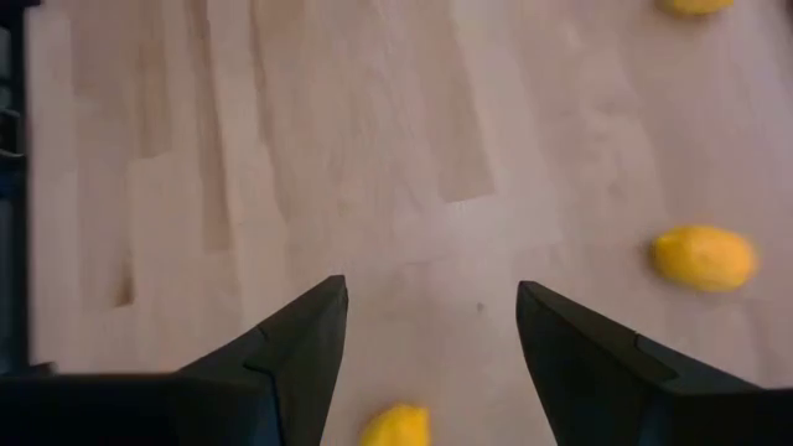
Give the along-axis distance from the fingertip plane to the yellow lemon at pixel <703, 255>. 6.6 in.
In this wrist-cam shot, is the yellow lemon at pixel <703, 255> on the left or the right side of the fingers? Right.
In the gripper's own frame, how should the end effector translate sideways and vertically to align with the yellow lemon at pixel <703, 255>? 8.3 in to the right, 2.6 in down.
